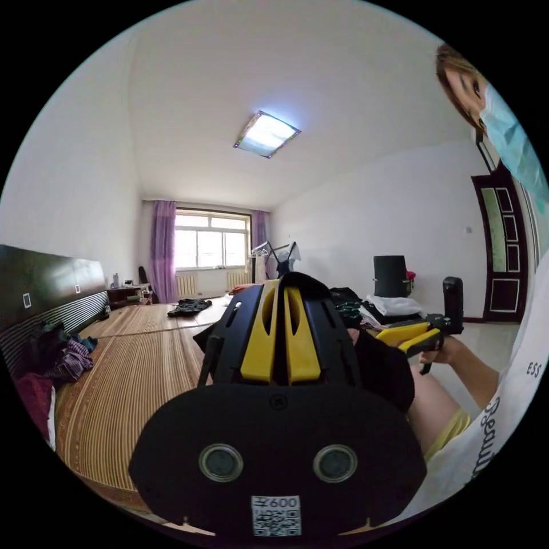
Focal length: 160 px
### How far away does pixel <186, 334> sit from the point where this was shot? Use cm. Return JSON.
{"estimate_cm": 108}

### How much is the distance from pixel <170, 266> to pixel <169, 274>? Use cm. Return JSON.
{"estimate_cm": 26}

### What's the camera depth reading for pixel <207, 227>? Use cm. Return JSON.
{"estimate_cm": 553}

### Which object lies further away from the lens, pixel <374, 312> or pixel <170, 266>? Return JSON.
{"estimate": "pixel <170, 266>"}

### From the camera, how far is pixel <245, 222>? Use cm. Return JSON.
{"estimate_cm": 647}

